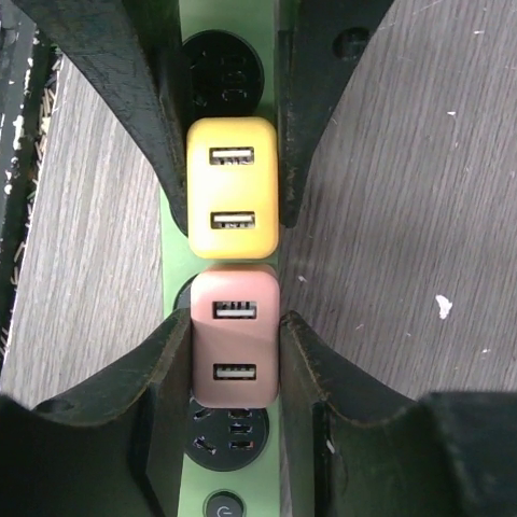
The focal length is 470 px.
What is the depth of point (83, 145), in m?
0.210
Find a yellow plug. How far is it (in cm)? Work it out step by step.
Pixel: (234, 221)
Opposite edges: (231, 117), (234, 258)
Size in the image = sqrt((234 - 231)^2 + (258 - 117)^2) = 141 px
Real size ≈ 3.9 cm
Depth = focal length * real size / size in the image = 470 * 3.9 / 141 = 13.0 cm
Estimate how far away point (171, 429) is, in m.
0.111
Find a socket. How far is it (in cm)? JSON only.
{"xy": [227, 438], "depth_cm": 17.9}
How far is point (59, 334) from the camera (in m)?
0.218
